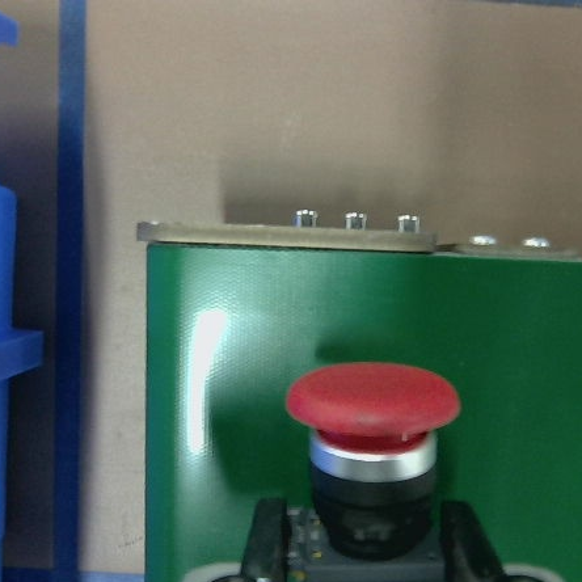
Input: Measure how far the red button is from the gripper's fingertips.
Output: around 4.5 centimeters
